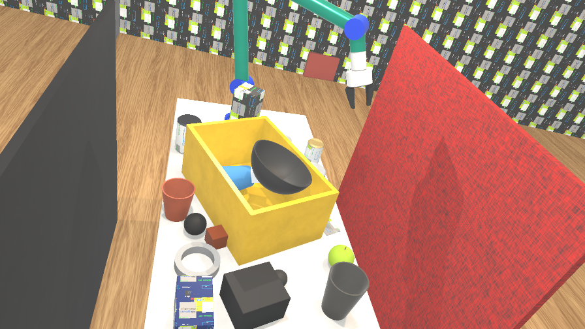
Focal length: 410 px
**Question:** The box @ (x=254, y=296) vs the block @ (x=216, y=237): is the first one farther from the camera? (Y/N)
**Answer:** N

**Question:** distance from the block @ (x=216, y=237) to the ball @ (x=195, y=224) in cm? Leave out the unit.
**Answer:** 6

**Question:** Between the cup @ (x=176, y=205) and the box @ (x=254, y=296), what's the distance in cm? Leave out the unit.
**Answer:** 32

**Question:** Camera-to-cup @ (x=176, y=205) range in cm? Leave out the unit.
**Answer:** 101

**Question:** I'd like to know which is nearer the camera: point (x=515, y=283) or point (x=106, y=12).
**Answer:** point (x=515, y=283)

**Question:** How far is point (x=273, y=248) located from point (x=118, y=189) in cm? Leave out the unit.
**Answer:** 133

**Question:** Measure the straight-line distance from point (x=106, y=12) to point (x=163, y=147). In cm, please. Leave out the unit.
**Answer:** 126

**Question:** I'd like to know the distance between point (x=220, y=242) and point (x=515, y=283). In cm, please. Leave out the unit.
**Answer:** 70

